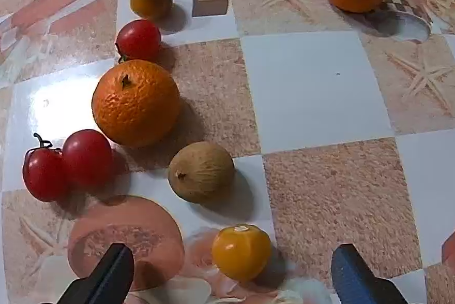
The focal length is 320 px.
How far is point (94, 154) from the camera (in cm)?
12.2
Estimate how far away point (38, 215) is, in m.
0.130
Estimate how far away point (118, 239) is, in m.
0.128
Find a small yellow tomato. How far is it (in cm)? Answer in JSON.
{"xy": [241, 249], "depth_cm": 11.0}
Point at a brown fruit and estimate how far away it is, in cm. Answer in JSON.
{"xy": [201, 170], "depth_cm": 11.4}
